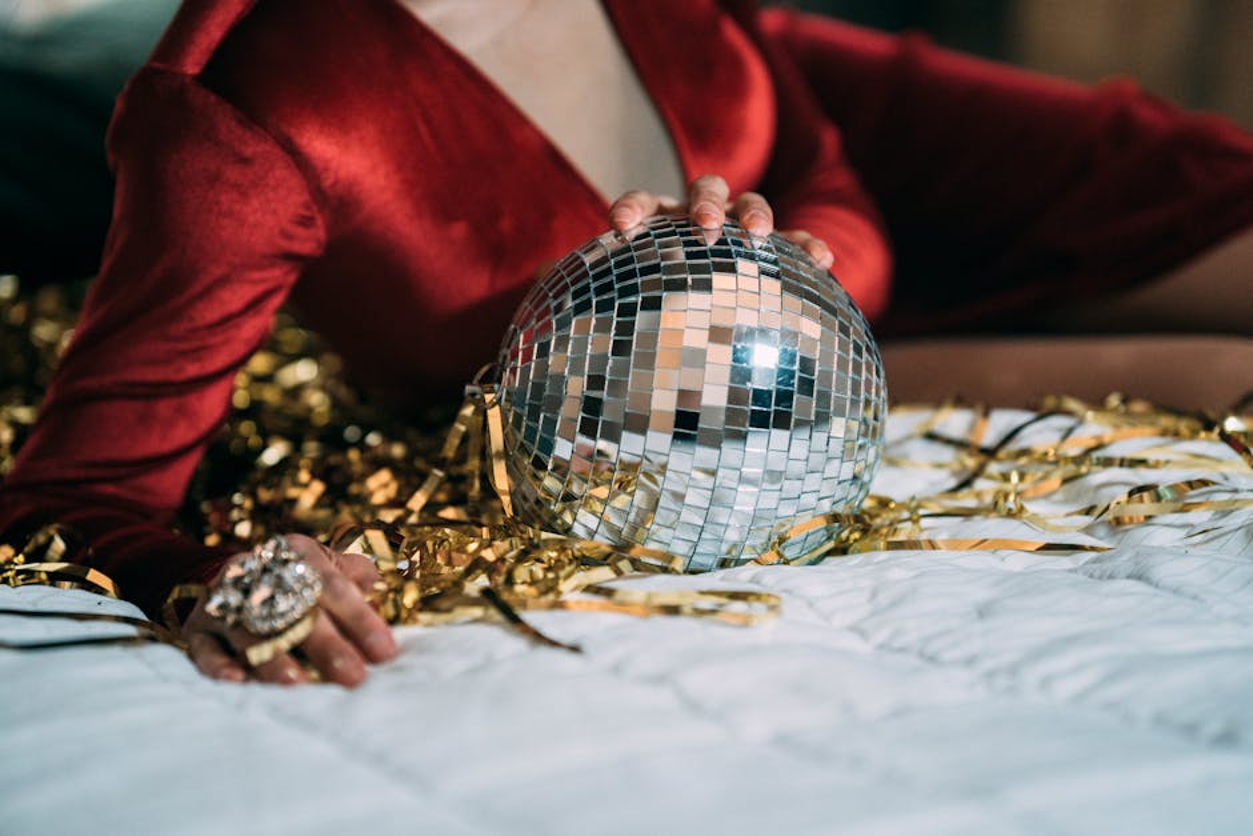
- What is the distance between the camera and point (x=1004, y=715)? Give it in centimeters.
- Maybe 62.3cm.
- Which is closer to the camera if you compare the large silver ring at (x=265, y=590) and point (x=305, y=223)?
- The large silver ring at (x=265, y=590).
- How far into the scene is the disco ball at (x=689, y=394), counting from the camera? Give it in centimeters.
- I'd estimate 72.5cm.
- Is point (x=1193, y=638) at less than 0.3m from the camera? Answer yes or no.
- No
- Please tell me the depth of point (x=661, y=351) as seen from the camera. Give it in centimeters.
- 73.1cm or so.
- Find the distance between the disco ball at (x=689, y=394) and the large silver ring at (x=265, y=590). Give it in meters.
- About 0.227m apart.
